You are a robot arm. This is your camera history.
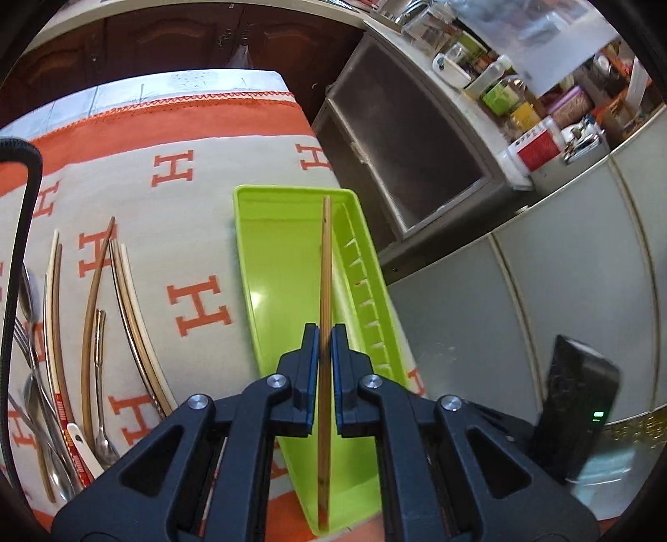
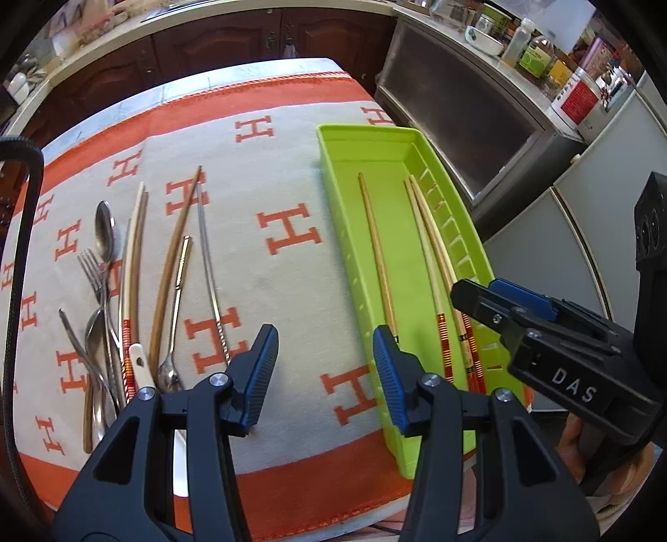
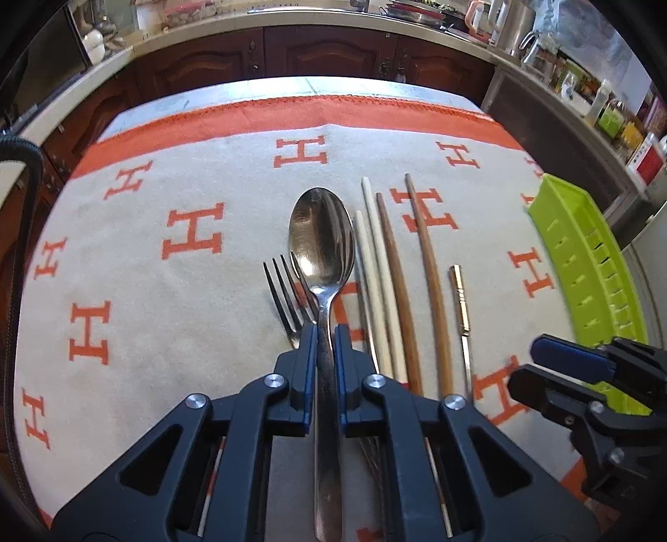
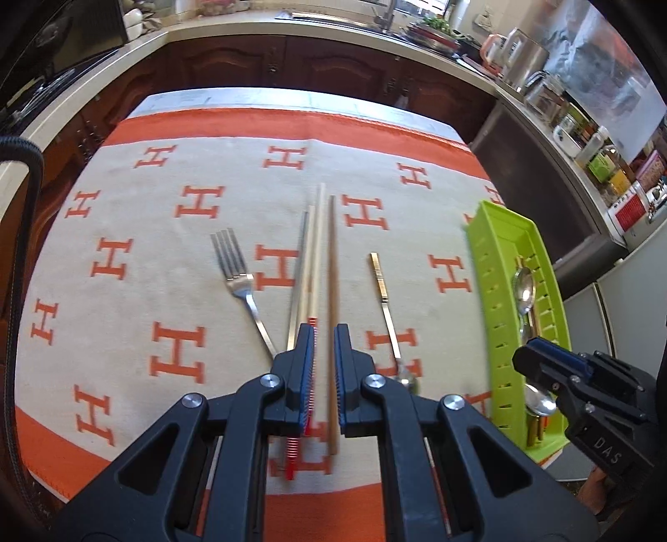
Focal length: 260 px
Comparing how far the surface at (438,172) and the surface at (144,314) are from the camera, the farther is the surface at (438,172).
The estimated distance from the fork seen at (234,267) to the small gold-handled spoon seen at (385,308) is 14 centimeters.
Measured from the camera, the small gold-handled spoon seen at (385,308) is 22 centimeters away.
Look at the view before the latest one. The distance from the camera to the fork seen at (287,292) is 14 centimeters.
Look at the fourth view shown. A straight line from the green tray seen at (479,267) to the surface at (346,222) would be 16 centimeters long.
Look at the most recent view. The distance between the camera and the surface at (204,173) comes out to 25 centimeters.
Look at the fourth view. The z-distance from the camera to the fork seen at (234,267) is 21 centimeters.
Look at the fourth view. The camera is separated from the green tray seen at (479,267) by 25 centimeters.
